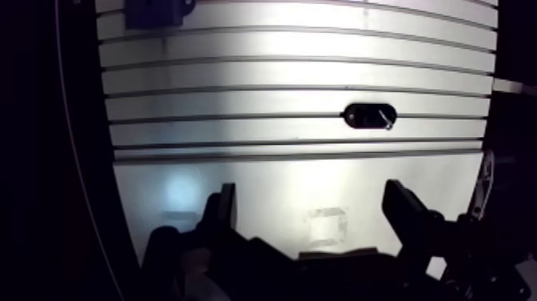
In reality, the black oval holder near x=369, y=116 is 4.6 cm wide.
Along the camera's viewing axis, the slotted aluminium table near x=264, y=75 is 50.4 cm out.
